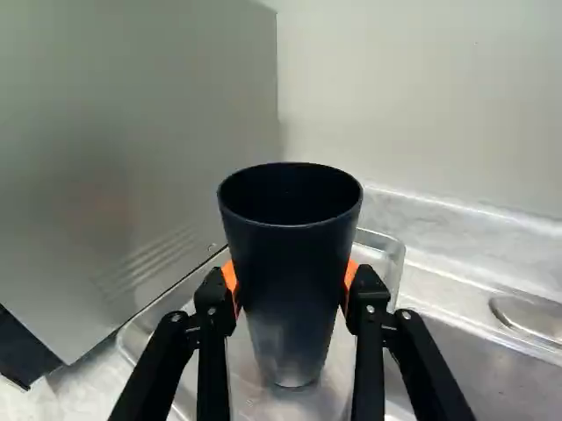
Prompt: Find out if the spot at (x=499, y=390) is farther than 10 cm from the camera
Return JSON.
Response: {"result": true}

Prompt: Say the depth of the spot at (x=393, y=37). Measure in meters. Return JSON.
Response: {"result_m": 0.276}

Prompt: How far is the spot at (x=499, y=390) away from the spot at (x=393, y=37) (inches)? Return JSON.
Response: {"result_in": 17.3}

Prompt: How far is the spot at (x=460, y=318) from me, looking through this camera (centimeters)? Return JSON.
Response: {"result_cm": 25.4}

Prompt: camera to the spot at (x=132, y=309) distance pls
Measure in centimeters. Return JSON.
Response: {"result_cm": 21.6}

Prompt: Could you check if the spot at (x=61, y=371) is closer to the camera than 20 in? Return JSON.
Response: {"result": true}

